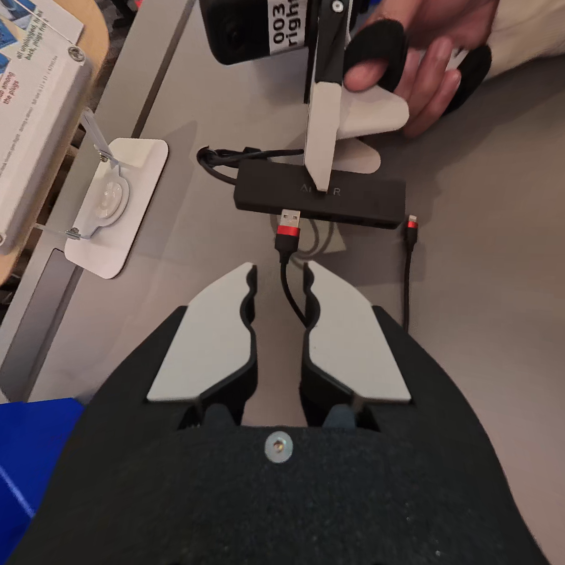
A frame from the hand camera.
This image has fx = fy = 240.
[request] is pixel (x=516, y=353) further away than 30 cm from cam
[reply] no
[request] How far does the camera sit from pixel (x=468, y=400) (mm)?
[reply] It's 169 mm away.
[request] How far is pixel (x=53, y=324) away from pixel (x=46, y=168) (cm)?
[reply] About 27.3 cm apart.
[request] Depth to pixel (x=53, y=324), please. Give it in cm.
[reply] Looks like 38.4 cm.
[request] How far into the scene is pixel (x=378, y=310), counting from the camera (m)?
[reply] That's 0.091 m.
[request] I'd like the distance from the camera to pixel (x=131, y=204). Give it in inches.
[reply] Depth: 14.2 in.
